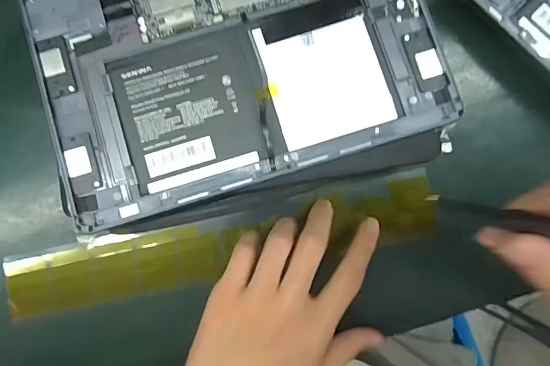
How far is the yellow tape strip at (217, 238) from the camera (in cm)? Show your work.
Opposite edges: (6, 291), (435, 202)
True size ~ 32.8 cm
Size in the image = sqrt((435 - 6)**2 + (291 - 202)**2) = 438 px
Focal length ~ 420 px
Depth = focal length * true size / size in the image = 420 * 32.8 / 438 = 31.5 cm
